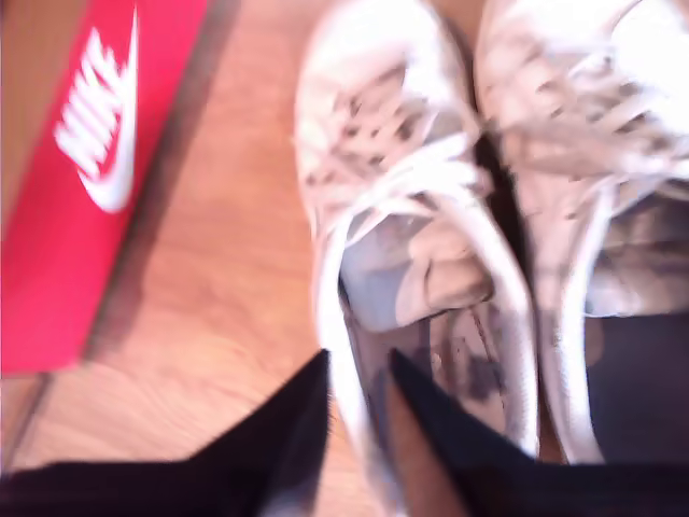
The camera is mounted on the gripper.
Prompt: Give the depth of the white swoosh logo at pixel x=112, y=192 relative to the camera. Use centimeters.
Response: 29.8 cm

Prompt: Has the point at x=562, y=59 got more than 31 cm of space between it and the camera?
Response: no

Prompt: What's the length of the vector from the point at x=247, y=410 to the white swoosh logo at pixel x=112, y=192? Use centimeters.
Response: 15.5 cm

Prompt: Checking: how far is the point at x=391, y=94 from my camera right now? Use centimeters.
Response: 22.2 cm

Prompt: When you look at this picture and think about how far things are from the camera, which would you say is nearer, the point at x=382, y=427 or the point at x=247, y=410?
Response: the point at x=382, y=427

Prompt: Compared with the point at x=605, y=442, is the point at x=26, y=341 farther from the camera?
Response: yes

